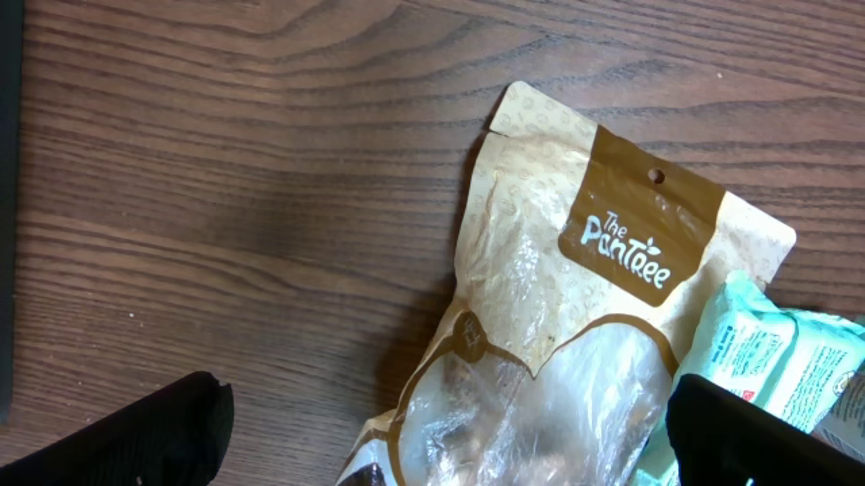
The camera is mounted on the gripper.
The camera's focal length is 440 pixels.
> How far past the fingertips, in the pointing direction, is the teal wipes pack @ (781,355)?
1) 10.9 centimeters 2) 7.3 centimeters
2
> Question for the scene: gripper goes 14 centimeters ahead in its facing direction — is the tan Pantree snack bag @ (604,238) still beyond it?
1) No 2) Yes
1
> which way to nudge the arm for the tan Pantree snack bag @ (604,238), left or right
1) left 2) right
2
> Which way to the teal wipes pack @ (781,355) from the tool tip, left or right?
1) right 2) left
1
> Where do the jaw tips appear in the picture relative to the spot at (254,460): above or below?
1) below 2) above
2
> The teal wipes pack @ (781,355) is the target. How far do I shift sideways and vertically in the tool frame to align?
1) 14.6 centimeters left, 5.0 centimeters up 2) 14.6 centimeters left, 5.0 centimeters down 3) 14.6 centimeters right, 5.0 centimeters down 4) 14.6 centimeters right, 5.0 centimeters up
3
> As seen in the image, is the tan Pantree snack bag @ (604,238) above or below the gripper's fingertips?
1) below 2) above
2
